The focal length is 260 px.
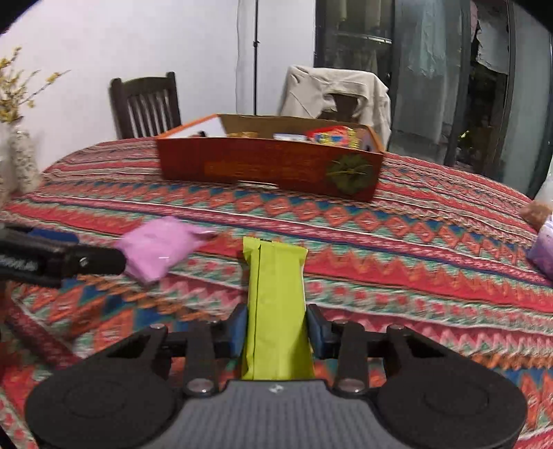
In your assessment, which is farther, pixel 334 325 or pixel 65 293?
pixel 65 293

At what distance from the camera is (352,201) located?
0.317m

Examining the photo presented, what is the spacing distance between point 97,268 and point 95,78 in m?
0.912

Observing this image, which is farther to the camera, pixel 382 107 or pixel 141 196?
pixel 382 107

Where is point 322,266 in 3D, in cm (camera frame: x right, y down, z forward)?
(3.8, 1.5, 21.6)

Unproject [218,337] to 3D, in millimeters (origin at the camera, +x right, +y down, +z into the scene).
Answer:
(-23, 34, 94)

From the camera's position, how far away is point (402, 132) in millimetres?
1682

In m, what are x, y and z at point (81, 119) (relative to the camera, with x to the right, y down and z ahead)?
(-0.650, -0.431, 0.581)

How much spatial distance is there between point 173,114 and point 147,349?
1.231 m

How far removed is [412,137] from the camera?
168.4cm

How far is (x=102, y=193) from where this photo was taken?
13.26 inches

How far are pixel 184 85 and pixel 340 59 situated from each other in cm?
120.1

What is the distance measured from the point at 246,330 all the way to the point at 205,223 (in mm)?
170

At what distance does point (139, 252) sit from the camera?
197mm

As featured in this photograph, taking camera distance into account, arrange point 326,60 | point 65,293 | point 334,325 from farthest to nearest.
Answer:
point 326,60
point 65,293
point 334,325

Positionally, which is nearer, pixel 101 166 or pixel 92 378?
pixel 92 378

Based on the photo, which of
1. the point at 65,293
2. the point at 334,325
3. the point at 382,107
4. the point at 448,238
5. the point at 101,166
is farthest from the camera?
the point at 382,107

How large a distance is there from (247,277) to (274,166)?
17.2cm

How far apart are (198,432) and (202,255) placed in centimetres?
19.4

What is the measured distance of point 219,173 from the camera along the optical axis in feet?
1.122

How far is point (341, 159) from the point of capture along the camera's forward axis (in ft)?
0.951

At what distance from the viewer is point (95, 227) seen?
0.261 meters

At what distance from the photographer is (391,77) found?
1.402 metres
